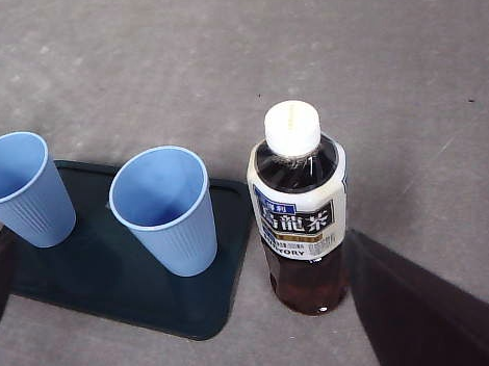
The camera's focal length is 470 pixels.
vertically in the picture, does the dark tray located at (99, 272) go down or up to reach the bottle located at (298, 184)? up
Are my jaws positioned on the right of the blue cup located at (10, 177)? yes
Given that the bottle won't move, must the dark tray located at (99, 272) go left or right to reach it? right
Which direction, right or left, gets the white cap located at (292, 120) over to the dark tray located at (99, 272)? left
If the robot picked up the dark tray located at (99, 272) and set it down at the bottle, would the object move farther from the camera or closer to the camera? closer
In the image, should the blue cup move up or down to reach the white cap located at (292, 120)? up
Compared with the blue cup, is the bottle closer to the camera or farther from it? closer
